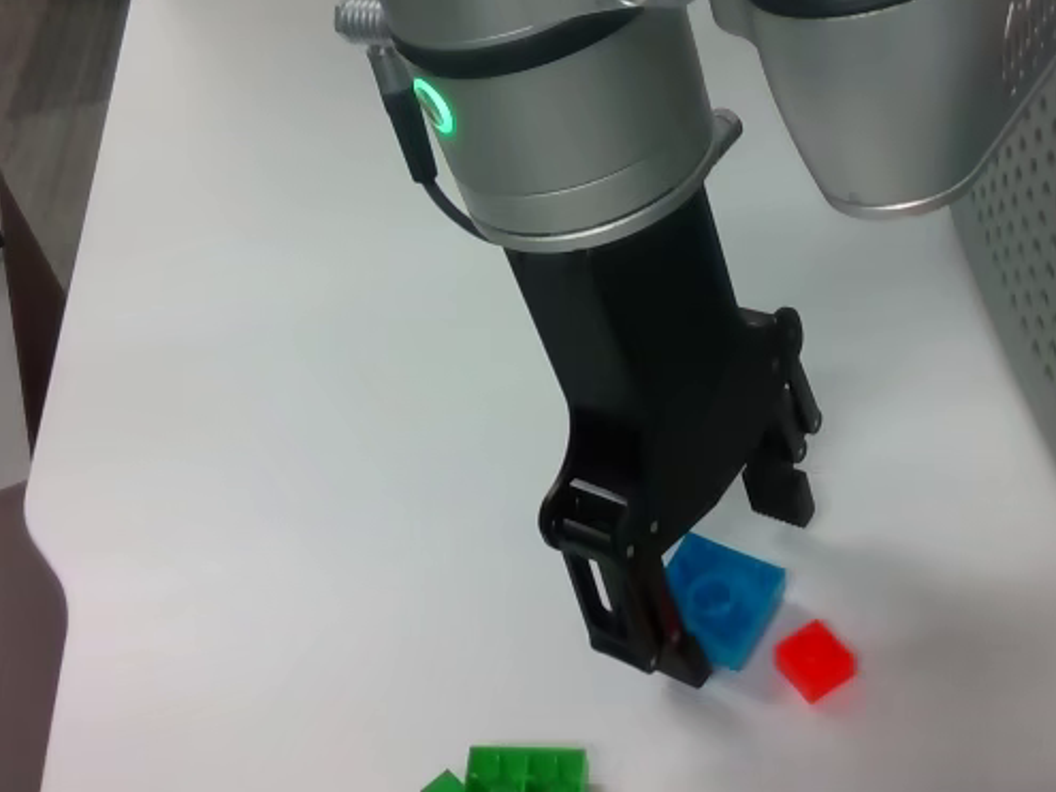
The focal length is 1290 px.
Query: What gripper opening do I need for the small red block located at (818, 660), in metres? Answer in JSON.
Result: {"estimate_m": 0.018}
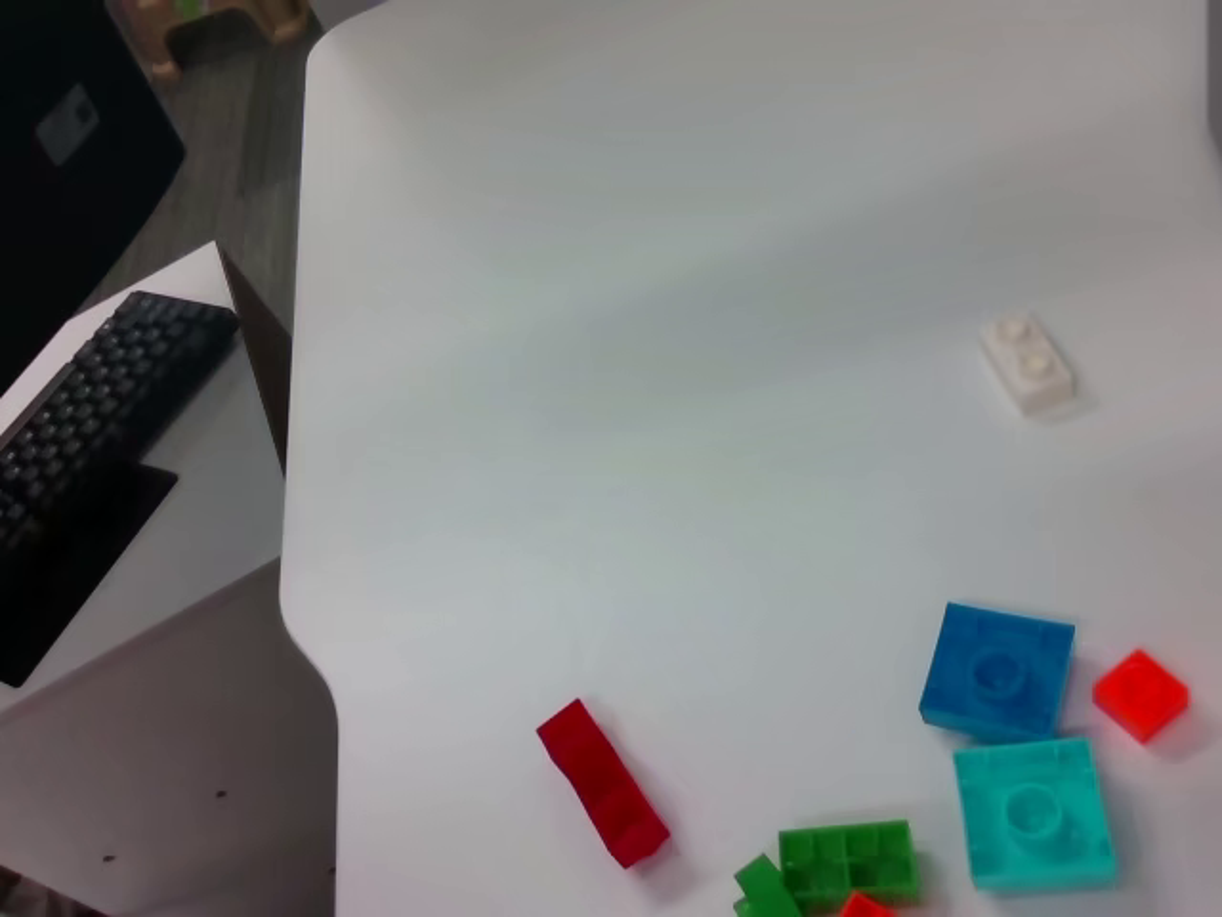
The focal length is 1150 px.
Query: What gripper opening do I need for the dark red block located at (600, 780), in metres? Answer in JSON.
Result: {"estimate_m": 0.015}
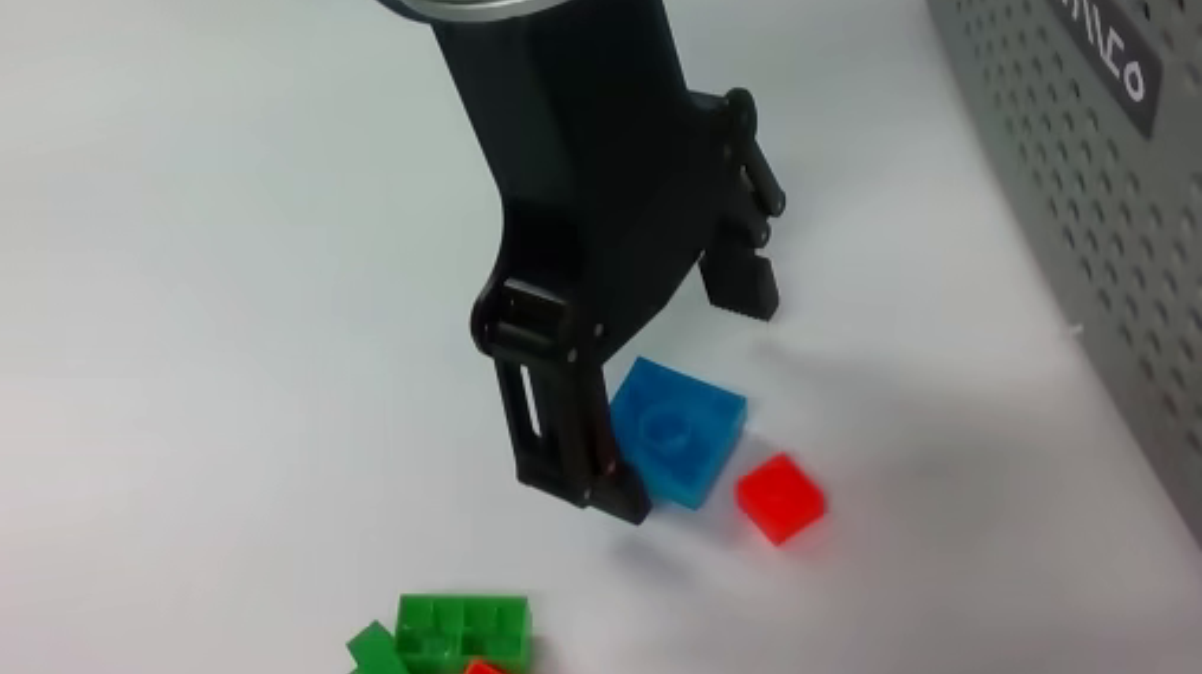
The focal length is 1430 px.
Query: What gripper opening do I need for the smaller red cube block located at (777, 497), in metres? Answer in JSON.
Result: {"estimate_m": 0.018}
